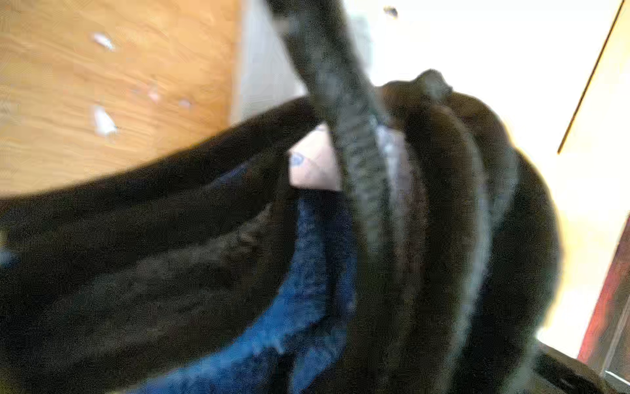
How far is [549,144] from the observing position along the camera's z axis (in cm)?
21.5

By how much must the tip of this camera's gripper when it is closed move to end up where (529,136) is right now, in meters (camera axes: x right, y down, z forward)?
(0.185, -0.100, 0.097)

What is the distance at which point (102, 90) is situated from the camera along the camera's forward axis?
0.06 m

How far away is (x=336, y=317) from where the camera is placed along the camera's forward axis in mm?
69

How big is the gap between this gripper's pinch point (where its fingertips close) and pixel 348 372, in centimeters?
4.2

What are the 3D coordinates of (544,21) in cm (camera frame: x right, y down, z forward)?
(17.2, -12.5, 16.7)

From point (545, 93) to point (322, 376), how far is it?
26.9 cm

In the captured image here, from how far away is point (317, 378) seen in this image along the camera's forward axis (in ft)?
0.20

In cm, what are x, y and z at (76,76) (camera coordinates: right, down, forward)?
(-6.7, -3.1, 6.1)

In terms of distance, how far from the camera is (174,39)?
69 millimetres

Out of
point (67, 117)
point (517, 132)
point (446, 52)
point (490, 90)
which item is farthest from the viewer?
point (517, 132)

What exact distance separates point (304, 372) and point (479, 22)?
193mm

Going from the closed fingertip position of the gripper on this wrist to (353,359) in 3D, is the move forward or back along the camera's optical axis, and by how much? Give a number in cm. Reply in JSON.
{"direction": "back", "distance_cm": 4.0}

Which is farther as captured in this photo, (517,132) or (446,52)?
(517,132)

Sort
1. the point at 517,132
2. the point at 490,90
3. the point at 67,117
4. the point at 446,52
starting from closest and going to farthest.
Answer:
the point at 67,117
the point at 446,52
the point at 490,90
the point at 517,132

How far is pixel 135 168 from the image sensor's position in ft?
0.23

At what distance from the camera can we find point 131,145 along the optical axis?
2.73 inches

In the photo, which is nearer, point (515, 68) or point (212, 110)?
point (212, 110)

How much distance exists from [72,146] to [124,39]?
0.03 meters

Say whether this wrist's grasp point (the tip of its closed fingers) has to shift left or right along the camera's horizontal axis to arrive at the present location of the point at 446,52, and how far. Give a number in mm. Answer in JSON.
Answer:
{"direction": "right", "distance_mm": 73}

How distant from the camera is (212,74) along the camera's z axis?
7.6 centimetres

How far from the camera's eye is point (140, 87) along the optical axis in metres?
0.07

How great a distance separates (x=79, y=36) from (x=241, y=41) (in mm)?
43

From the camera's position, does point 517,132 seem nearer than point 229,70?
No

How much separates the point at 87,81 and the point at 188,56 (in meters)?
0.03

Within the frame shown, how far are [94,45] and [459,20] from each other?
167 mm

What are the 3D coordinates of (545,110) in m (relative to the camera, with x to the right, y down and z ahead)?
(0.204, -0.073, 0.197)
